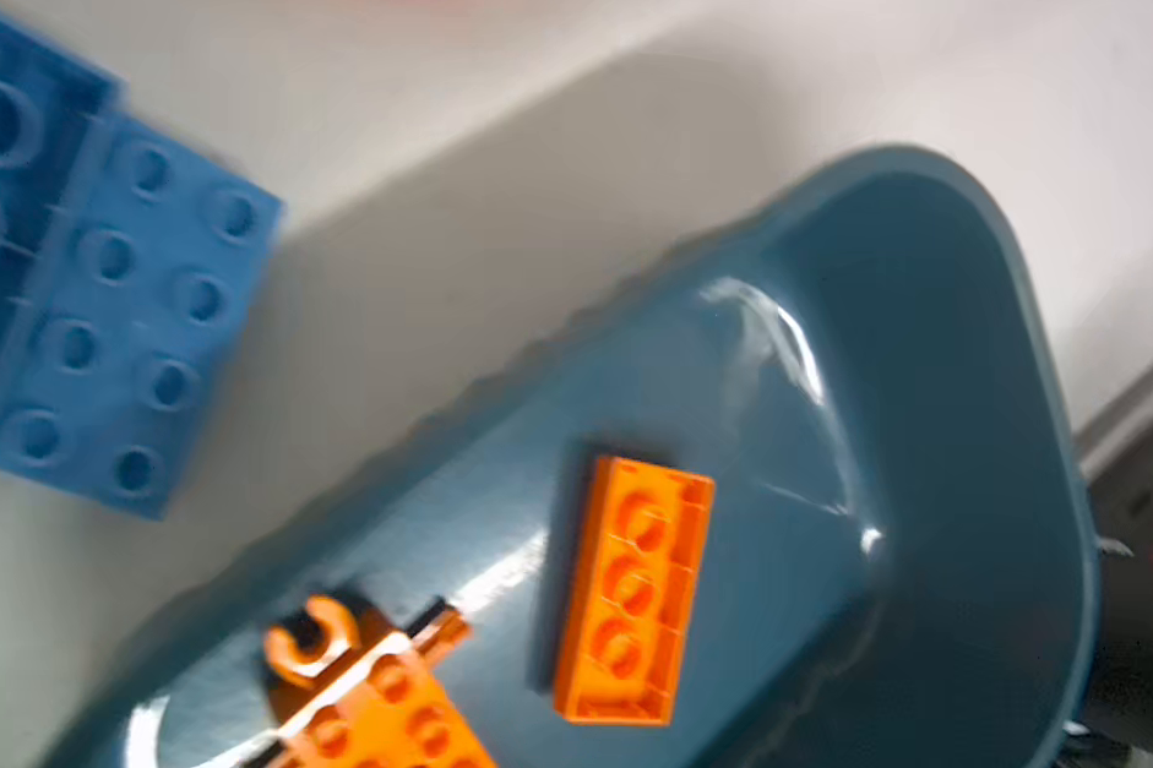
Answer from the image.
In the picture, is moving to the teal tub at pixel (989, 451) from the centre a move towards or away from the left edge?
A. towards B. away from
B. away from
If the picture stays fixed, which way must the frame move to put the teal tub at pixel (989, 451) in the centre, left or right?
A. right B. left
A. right
